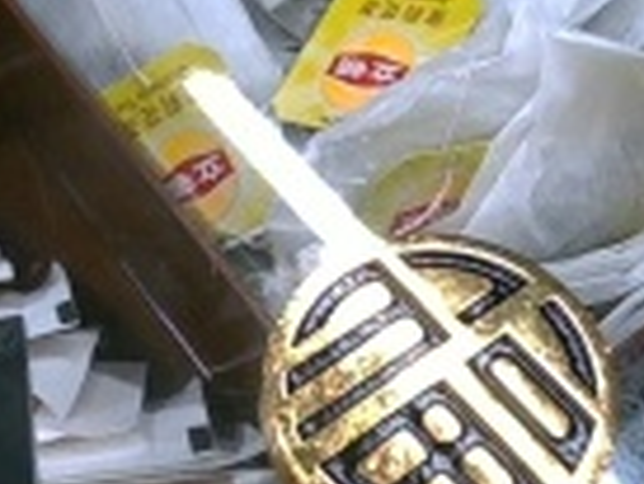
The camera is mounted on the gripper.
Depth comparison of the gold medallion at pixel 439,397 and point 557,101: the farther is point 557,101.
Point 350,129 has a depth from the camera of 143 millimeters.
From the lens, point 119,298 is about 175 millimeters away.
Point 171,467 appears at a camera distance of 123 millimeters.
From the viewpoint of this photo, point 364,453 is 90 millimeters away.
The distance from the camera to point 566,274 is 143 millimeters.
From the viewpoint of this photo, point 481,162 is 152 millimeters away.
